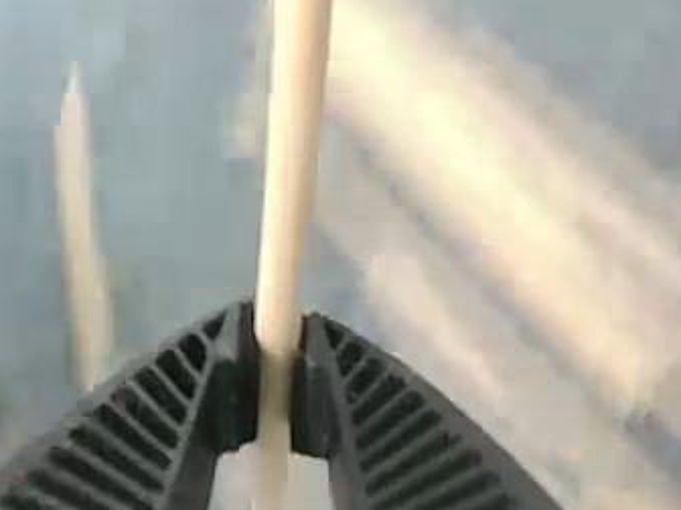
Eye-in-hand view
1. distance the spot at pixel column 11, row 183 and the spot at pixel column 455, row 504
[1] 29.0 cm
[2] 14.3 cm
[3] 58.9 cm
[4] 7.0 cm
1
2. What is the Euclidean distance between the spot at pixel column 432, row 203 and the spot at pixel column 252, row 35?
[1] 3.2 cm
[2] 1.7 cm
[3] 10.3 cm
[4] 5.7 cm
3
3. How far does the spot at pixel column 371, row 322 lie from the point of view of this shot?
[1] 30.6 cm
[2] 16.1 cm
1
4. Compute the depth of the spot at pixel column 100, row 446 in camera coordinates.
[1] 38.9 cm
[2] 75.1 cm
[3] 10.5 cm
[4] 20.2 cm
3
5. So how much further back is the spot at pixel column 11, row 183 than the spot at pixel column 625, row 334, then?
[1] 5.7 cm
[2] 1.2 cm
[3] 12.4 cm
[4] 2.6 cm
1
